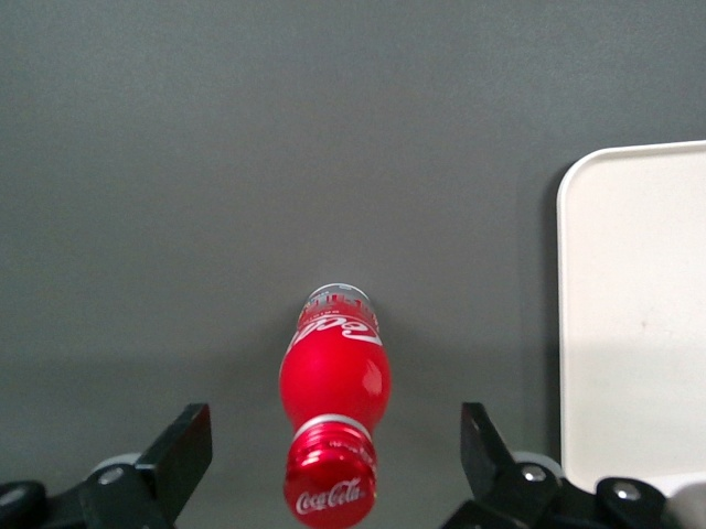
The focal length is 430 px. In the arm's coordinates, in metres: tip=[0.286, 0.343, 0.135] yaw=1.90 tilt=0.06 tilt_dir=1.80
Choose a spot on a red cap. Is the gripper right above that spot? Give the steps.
Red cap: pixel (329, 482)
Where the gripper would land: (331, 411)
Offset right in the picture: about 0.000 m
Offset up in the picture: about -0.003 m
Picture right, in the arm's axes = (cos(yaw), sin(yaw)) = (cos(1.90), sin(1.90)) = (-0.323, 0.946)
Picture up, in the arm's axes = (-sin(yaw), cos(yaw)) = (-0.946, -0.323)
Move = offset right * picture right + offset up * picture up = 0.000 * (-0.323, 0.946) + (-0.003) * (-0.946, -0.323) = (0.003, 0.001) m
New position = tip + move = (0.286, 0.343) + (0.003, 0.001) = (0.289, 0.344) m
Length of the move = sqrt(0.003^2 + 0.001^2) = 0.003 m
Lined up (within 0.02 m)? 0.003 < 0.02, so yes
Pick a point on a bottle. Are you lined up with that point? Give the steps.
Bottle: pixel (334, 374)
Where the gripper would land: (331, 411)
Offset right in the picture: about 0.002 m
Offset up in the picture: about 0.013 m
Picture right, in the arm's axes = (cos(yaw), sin(yaw)) = (cos(1.90), sin(1.90)) = (-0.323, 0.946)
Picture up, in the arm's axes = (-sin(yaw), cos(yaw)) = (-0.946, -0.323)
Move = offset right * picture right + offset up * picture up = 0.002 * (-0.323, 0.946) + 0.013 * (-0.946, -0.323) = (-0.013, -0.002) m
New position = tip + move = (0.286, 0.343) + (-0.013, -0.002) = (0.273, 0.341) m
Length of the move = sqrt((-0.013)^2 + (-0.002)^2) = 0.013 m
Lined up (within 0.02 m)? 0.013 < 0.02, so yes
